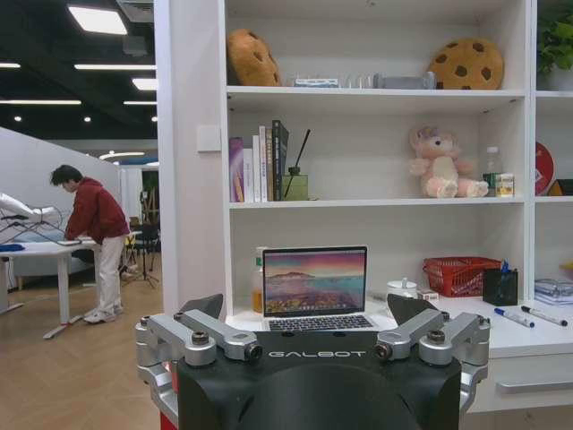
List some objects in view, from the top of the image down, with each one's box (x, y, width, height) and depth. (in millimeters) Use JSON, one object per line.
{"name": "green potted plant", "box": [536, 2, 37, 88], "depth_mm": 1174}
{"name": "cookie-shaped pillow", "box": [227, 29, 54, 57], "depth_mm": 1044}
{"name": "cookie-shaped pillow", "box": [428, 39, 76, 51], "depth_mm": 1233}
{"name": "book", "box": [272, 120, 17, 81], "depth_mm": 1114}
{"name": "pink plush toy", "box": [409, 126, 79, 72], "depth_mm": 1258}
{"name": "green reed diffuser", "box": [282, 129, 29, 72], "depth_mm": 1188}
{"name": "book", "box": [252, 135, 9, 67], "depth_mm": 1108}
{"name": "book", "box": [229, 137, 15, 65], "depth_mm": 1109}
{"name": "book", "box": [243, 148, 11, 54], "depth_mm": 1113}
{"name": "silver laptop", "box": [263, 245, 113, 86], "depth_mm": 1008}
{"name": "bottle with yellow liquid", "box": [252, 246, 14, 67], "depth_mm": 1094}
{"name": "red plastic basket", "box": [423, 257, 78, 40], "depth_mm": 1205}
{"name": "black pen holder", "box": [483, 269, 35, 37], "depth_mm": 1101}
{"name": "marker pen", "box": [494, 307, 41, 21], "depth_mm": 955}

